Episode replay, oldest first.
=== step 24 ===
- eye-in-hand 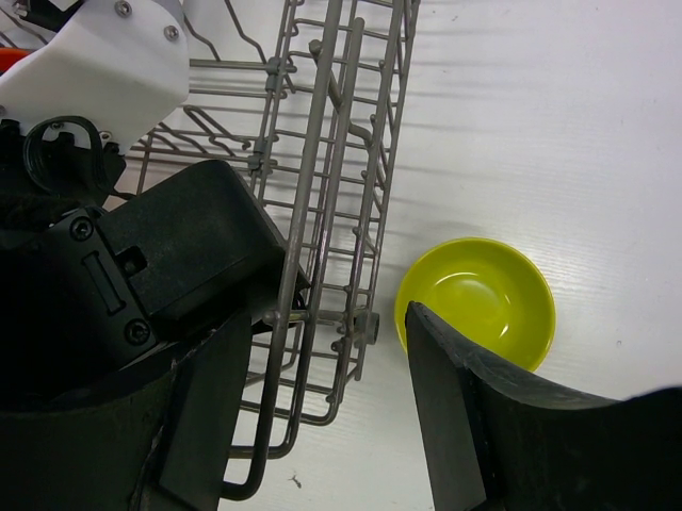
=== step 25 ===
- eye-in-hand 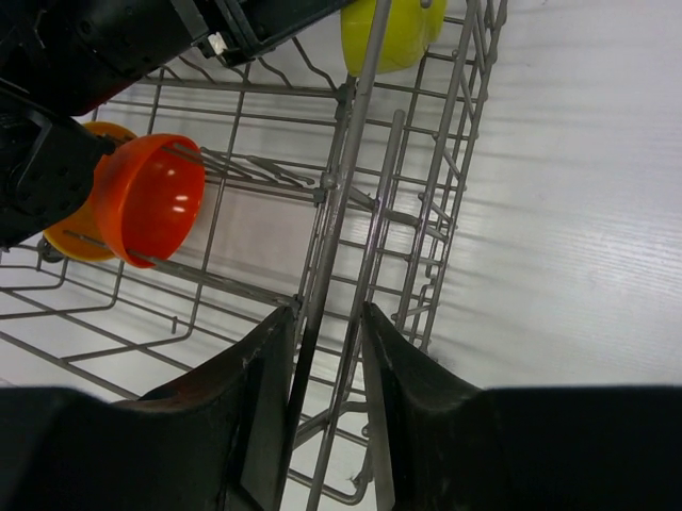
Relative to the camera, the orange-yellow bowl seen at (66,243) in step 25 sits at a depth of 356 millimeters.
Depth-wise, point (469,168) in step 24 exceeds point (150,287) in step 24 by 233 millimeters.
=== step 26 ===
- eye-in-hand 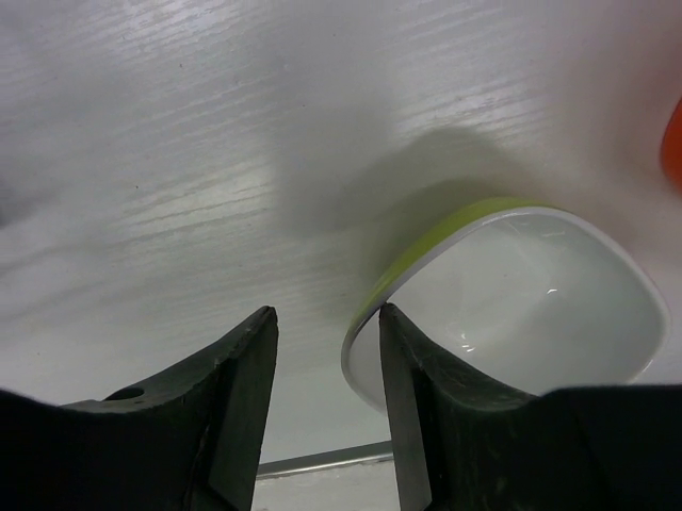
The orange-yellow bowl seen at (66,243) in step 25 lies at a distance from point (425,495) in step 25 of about 393 millimeters.
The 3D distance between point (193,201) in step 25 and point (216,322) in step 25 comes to 126 millimeters.
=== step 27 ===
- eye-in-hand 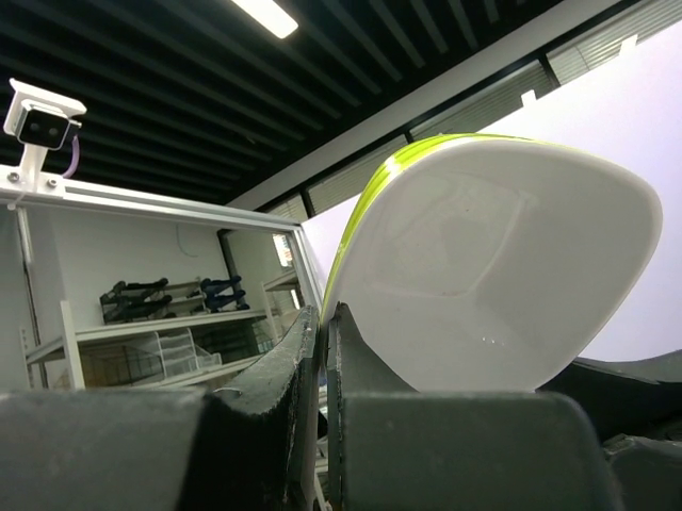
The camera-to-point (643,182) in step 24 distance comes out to 335 millimeters.
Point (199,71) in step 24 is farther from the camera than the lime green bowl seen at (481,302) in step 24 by 54 millimeters.
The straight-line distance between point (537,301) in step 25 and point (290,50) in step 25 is 323 millimeters.
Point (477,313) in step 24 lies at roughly 345 millimeters from the camera.
